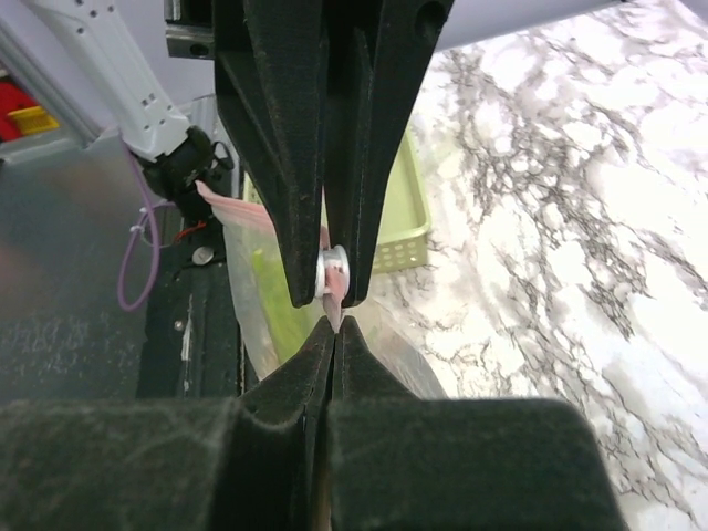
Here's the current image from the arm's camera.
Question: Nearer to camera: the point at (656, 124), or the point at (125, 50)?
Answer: the point at (125, 50)

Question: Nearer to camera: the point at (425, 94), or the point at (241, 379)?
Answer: the point at (241, 379)

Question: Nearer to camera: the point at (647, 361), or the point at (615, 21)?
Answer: the point at (647, 361)

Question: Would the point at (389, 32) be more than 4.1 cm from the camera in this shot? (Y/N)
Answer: Y

